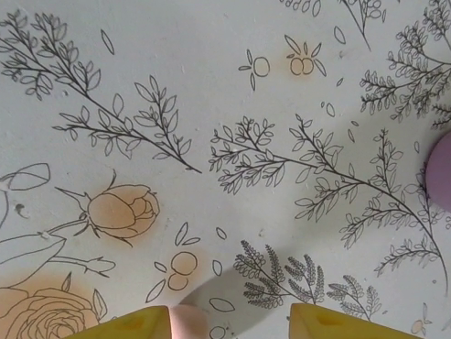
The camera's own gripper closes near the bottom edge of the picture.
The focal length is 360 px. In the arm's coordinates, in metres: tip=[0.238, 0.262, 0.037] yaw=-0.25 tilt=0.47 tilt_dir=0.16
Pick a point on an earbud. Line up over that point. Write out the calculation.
Earbud: at (186, 338)
Spot straight below the gripper: (196, 279)
Gap right in the picture ~ -0.008 m
Gap up in the picture ~ -0.012 m
Picture right, in the arm's axes = (cos(yaw), sin(yaw)) = (cos(-0.25), sin(-0.25)) = (0.969, -0.247)
Picture up, in the arm's axes = (-sin(yaw), cos(yaw)) = (0.247, 0.969)
Move = gap right * picture right + gap up * picture up = -0.008 * (0.969, -0.247) + (-0.012) * (0.247, 0.969) = (-0.011, -0.010) m
New position = tip + move = (0.238, 0.262) + (-0.011, -0.010) = (0.227, 0.252) m
Distance to move = sqrt((-0.011)**2 + (-0.010)**2) = 0.015 m
Lined up already (within 0.02 m)? 0.015 < 0.02, so yes
